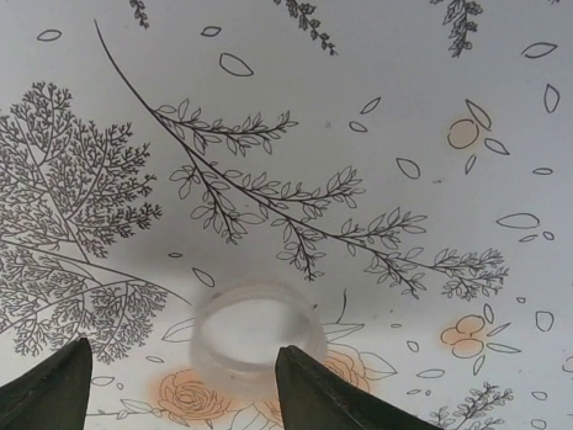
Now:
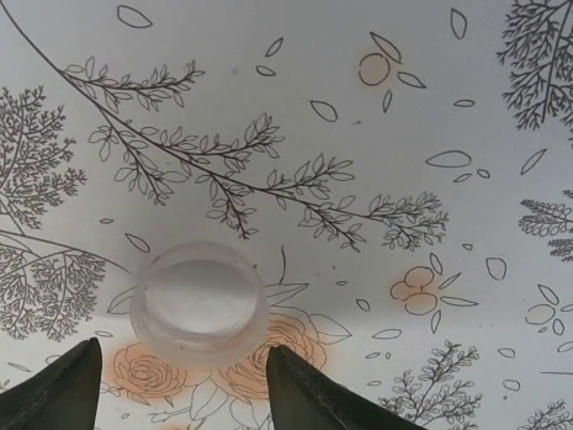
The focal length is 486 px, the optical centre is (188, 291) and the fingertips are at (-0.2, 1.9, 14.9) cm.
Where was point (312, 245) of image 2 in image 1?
[374, 290]
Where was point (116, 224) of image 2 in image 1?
[184, 259]
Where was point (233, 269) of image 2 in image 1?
[294, 307]
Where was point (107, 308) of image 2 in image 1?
[162, 336]
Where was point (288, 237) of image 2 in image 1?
[353, 281]
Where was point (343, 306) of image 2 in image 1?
[393, 346]
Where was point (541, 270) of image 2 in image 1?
out of view
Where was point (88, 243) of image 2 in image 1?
[152, 274]
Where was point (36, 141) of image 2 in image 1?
[116, 174]
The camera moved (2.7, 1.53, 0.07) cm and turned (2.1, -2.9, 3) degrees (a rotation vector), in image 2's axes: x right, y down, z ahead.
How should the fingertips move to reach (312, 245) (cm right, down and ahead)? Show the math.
In image 1: (374, 290)
Lens distortion: small
Corrected for the turn = (374, 290) rotated by (-2.1, 2.9, -3) degrees = (403, 297)
Disparity in x = 403 - 312 = 91 px
Pixels from centre = 403 - 188 = 215 px
Depth = (focal length × move right - pixels from centre × move ahead) / disparity = (486 × 2.7 - 215 × 0.07) / 91 = (1312.2 - 15.05) / 91 = 1297.15 / 91 = 14.3 cm
Right of the camera = (x - centre x) × depth / focal length = (312 - 188) × 14.3 / 486 = 3.6 cm
Down from the camera = (y - centre y) × depth / focal length = (245 - 291) × 14.3 / 486 = -1.4 cm
Offset = (right, down, depth) - fingertips = (3.6, -1.4, 14.3) - (-0.2, 1.9, 14.9) = (3.8, -3.3, -0.6) cm
If I closed now, would that point be between the fingertips? no
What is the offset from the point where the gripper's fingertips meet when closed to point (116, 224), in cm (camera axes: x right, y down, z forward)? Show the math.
In image 1: (184, 259)
Lens distortion: small
Corrected for the turn = (184, 259) rotated by (-2.1, 2.9, -3) degrees = (207, 276)
Disparity in x = 207 - 116 = 91 px
Pixels from centre = 207 - 188 = 19 px
Depth = (focal length × move right - pixels from centre × move ahead) / disparity = (486 × 2.7 - 19 × 0.07) / 91 = (1312.2 - 1.33) / 91 = 1310.87 / 91 = 14.4 cm
Right of the camera = (x - centre x) × depth / focal length = (116 - 188) × 14.4 / 486 = -2.1 cm
Down from the camera = (y - centre y) × depth / focal length = (224 - 291) × 14.4 / 486 = -2.0 cm
Offset = (right, down, depth) - fingertips = (-2.1, -2.0, 14.4) - (-0.2, 1.9, 14.9) = (-1.9, -3.9, -0.5) cm
If I closed now, would that point be between the fingertips? no
